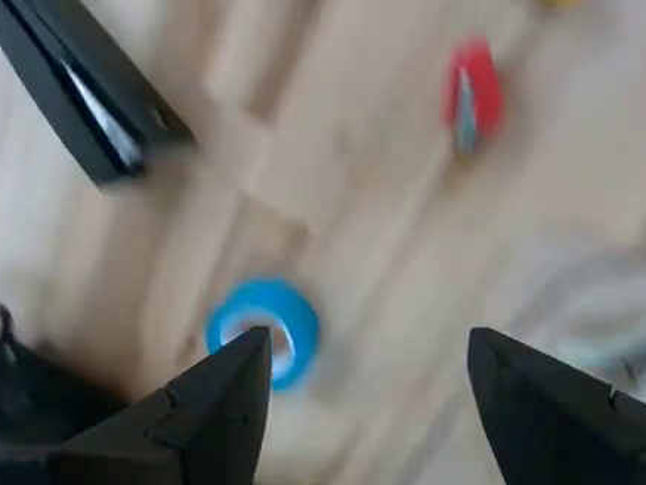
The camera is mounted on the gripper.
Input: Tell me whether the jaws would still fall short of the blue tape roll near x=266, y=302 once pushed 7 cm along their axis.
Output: yes
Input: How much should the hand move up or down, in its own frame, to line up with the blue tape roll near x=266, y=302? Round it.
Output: Move the gripper 5 cm down.
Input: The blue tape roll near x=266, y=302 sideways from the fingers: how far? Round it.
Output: Approximately 4 cm left.
